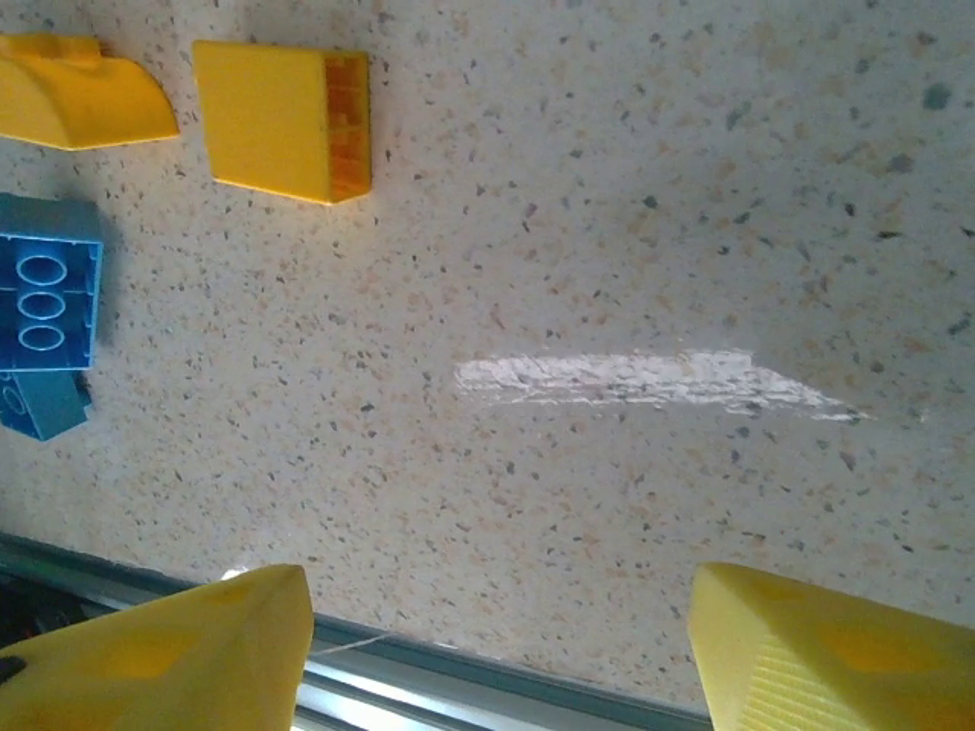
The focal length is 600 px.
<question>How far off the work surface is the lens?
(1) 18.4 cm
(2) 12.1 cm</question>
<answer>2</answer>
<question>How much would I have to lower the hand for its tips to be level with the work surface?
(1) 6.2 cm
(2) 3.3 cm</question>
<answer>1</answer>
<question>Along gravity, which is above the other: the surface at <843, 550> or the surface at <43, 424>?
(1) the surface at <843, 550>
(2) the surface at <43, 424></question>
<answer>2</answer>
